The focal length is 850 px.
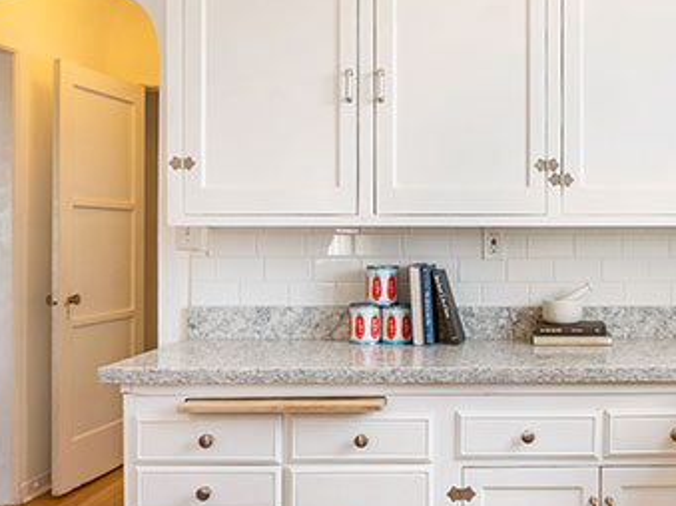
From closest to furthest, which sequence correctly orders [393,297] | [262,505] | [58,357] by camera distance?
1. [262,505]
2. [393,297]
3. [58,357]

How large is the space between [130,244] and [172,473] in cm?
273

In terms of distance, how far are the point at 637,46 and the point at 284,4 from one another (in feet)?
3.42

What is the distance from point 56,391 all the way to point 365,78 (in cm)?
249

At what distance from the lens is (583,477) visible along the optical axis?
2.12 metres

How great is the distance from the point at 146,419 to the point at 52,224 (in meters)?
2.32

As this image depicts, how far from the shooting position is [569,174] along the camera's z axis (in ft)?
7.94

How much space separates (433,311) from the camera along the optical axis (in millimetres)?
2670

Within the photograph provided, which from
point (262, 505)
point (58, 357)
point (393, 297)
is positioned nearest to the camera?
point (262, 505)

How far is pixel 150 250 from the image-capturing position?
214 inches

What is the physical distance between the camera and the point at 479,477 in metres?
2.17

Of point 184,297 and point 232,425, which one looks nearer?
point 232,425

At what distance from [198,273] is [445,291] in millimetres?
849

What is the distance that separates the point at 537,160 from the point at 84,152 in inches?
105

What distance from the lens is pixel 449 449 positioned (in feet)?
7.20

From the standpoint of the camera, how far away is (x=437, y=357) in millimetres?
2390

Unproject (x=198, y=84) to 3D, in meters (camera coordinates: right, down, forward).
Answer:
(-0.38, -0.49, 2.62)

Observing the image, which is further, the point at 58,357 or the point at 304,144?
the point at 58,357

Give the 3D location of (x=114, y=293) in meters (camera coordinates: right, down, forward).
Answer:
(-1.10, 0.22, 4.75)

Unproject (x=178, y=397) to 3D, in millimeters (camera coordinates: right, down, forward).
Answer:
(-387, 374, 2316)

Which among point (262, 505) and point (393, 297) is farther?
point (393, 297)

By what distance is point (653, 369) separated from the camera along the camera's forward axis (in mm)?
2076

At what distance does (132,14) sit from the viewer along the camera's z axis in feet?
17.4
